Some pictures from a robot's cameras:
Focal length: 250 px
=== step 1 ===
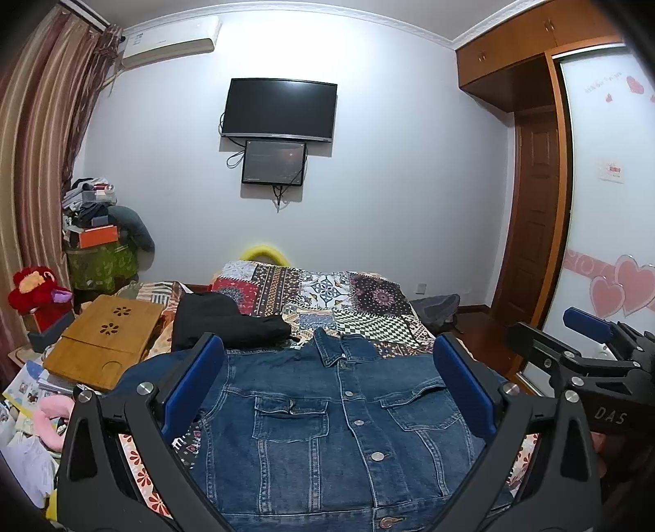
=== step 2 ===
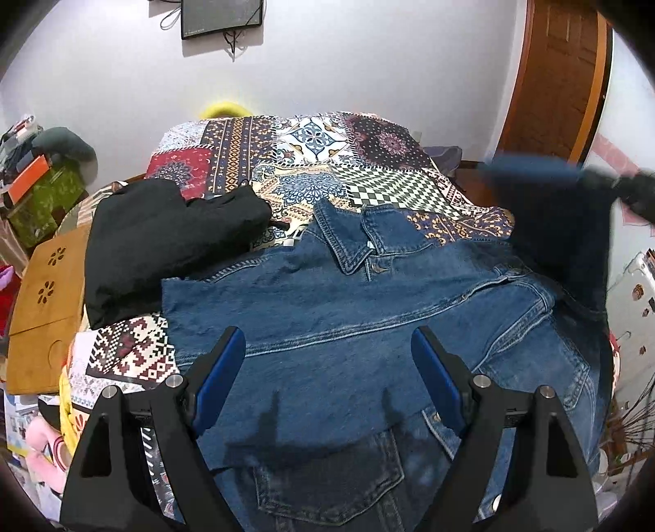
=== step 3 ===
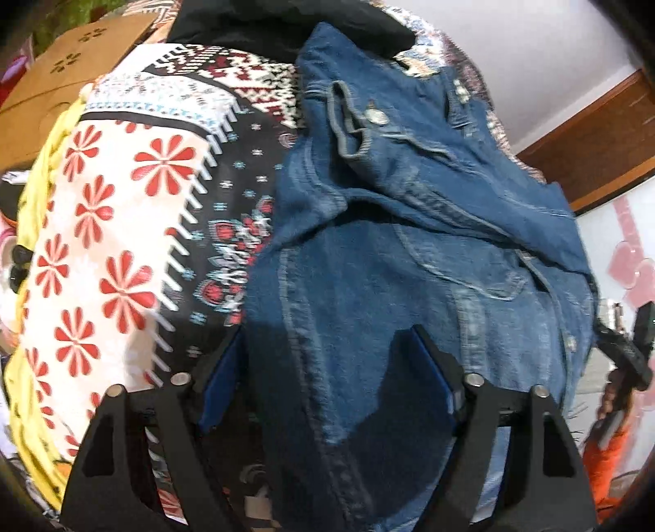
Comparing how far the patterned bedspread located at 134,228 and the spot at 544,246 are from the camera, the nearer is the patterned bedspread located at 134,228.
